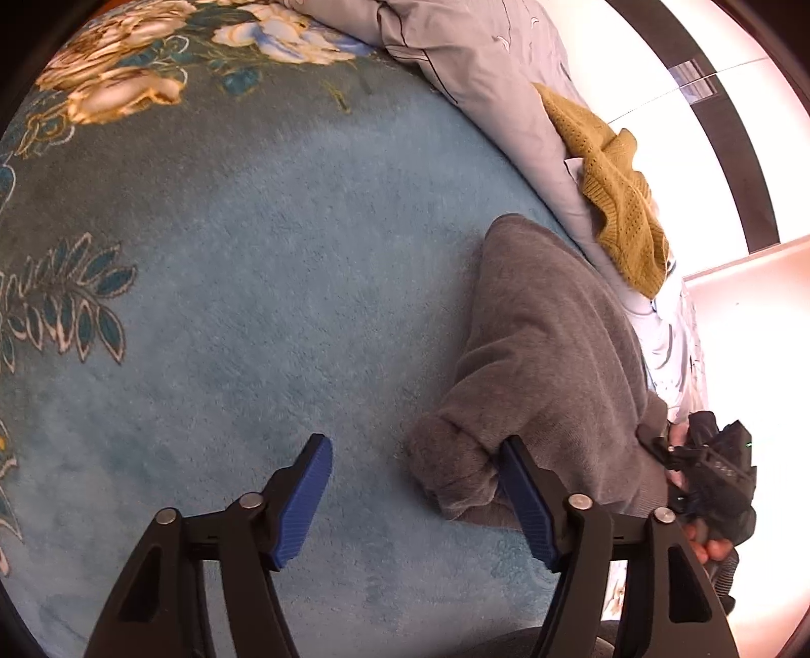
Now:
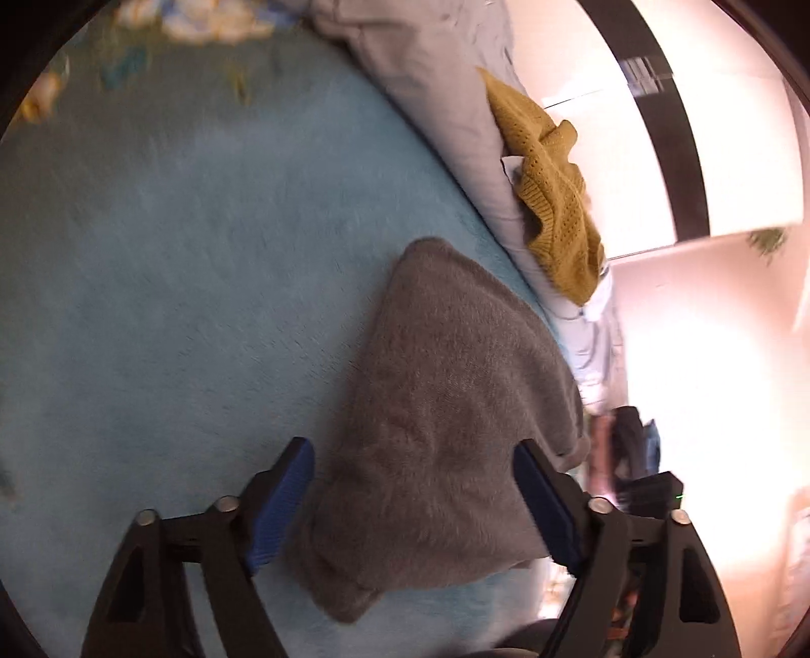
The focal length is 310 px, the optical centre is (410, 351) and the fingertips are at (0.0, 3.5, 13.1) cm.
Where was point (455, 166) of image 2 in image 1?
[524, 168]
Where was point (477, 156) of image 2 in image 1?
[542, 159]
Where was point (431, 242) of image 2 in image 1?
[514, 216]
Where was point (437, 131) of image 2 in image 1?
[504, 138]
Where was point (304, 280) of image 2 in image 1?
[406, 243]
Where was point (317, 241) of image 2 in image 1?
[414, 214]
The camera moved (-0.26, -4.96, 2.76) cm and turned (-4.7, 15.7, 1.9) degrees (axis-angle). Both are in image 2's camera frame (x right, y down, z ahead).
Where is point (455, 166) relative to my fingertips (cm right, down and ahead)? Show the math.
Same point in image 1: (524, 168)
Lens distortion: too large to triangulate
Estimated depth: about 26.5 cm
Right of the camera: about 4.5 cm
Down from the camera: about -18.3 cm
From the fingertips = (right, down, depth) - fingertips = (4.5, -18.3, 26.5) - (0.0, 3.5, 13.1) = (4.5, -21.8, 13.4) cm
Between the fingers? no
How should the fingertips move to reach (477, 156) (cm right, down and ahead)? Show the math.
Same point in image 1: (542, 159)
Lens distortion: too large to triangulate
Estimated depth: about 25.4 cm
Right of the camera: about 6.6 cm
Down from the camera: about -19.1 cm
From the fingertips = (right, down, depth) - fingertips = (6.6, -19.1, 25.4) - (0.0, 3.5, 13.1) = (6.6, -22.6, 12.3) cm
Between the fingers? no
